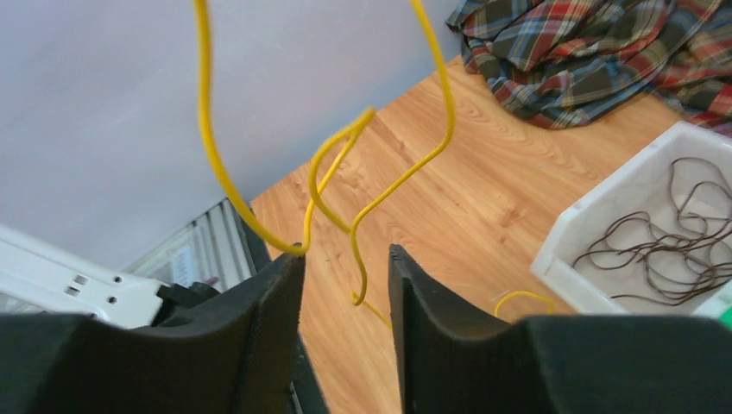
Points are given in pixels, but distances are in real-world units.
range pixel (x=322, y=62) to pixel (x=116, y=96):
30.2 cm.
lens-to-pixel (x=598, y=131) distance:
44.7 cm.
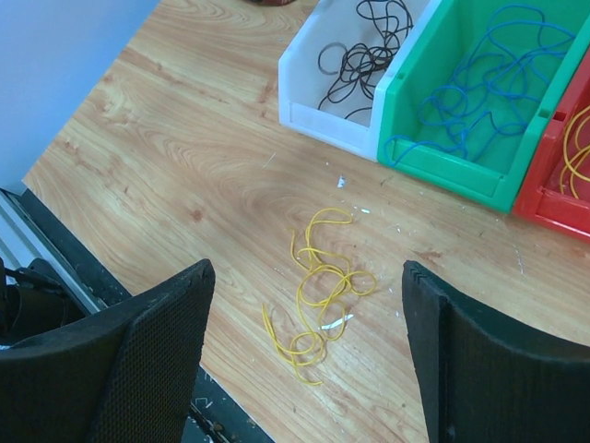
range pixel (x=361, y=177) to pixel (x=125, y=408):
33.0 cm.
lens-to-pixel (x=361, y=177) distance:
38.8 cm.
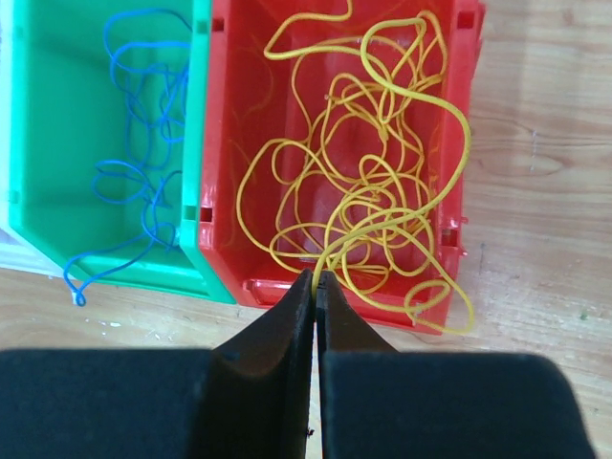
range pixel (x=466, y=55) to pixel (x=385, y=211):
8.9 cm.
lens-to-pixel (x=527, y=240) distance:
22.6 cm.
